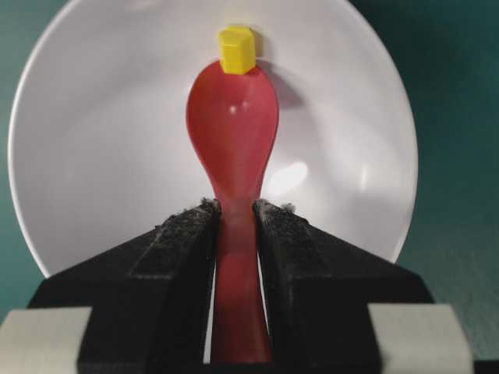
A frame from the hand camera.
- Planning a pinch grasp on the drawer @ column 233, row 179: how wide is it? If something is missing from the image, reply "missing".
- missing
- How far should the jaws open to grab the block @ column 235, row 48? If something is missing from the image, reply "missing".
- About 0.5 inches across.
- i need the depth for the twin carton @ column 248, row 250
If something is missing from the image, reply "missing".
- missing
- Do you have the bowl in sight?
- yep
